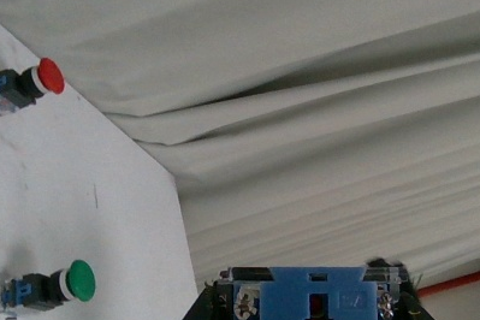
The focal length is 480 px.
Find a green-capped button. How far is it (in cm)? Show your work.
Position in the image: (80, 280)
Endpoints: (81, 260), (81, 300)
Size in pixels = 300 - 260 = 40 px
Physical size: about 3.6 cm
Distance from the camera = focal length * physical size / size in pixels = 480 * 3.6 / 40 = 43.2 cm
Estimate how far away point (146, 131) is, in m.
0.817
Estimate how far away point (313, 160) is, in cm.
101.1
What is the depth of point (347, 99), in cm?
81.7
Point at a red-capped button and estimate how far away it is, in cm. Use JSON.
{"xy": [49, 73], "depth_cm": 48.3}
